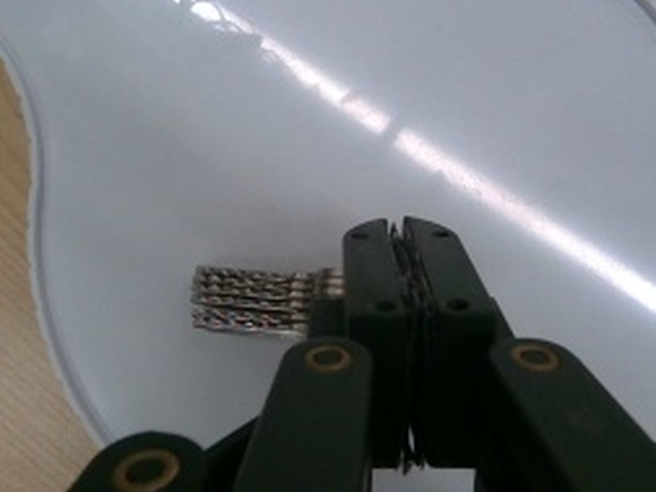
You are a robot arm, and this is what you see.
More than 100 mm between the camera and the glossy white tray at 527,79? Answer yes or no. Yes.
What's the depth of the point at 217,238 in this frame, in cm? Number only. 14.2
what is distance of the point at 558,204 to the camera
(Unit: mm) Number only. 134
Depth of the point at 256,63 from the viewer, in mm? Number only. 140
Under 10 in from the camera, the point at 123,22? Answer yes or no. Yes.
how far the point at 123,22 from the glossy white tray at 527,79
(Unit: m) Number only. 0.101
